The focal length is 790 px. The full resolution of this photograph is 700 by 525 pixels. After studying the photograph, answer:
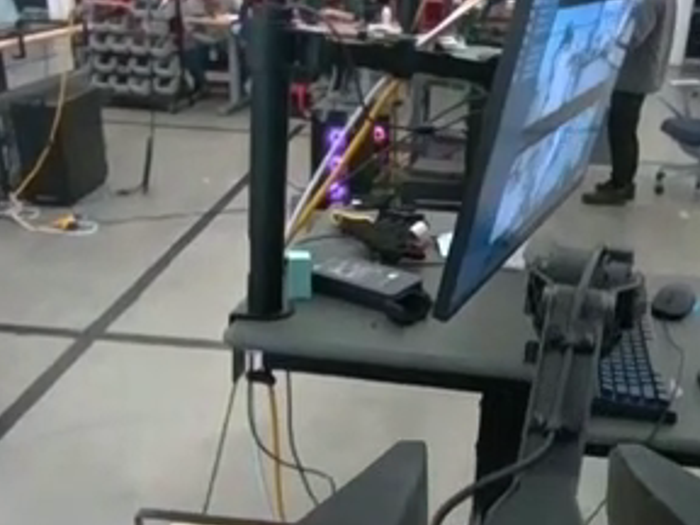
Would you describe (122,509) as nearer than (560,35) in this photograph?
No

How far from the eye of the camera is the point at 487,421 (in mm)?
1097

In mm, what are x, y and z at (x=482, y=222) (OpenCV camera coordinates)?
(163, -48, 956)

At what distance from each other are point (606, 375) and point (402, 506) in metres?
1.043

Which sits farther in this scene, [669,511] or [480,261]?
[480,261]

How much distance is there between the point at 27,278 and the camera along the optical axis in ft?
12.704

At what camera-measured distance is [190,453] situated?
255.7 centimetres

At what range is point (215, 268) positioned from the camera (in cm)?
406.4

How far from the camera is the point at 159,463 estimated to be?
250.3cm

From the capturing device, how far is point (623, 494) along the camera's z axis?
0.092m

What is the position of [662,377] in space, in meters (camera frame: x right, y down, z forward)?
(0.449, 0.164, 1.076)

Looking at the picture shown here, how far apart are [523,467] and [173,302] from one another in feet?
10.742

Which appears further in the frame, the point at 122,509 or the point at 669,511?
the point at 122,509

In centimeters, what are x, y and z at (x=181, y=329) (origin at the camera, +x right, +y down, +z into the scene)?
(-69.8, 28.9, 341.4)

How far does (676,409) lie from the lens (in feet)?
3.296

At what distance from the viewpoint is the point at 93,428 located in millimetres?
2694

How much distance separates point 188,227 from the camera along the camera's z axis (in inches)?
184.66

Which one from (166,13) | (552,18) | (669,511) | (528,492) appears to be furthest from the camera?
(166,13)

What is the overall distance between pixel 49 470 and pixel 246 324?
162.4 centimetres

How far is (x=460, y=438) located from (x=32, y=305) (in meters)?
2.064

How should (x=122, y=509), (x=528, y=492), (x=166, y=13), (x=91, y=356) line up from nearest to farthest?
(x=528, y=492) < (x=122, y=509) < (x=91, y=356) < (x=166, y=13)

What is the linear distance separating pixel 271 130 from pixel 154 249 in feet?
10.838

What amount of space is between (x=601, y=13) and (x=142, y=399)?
2247 millimetres
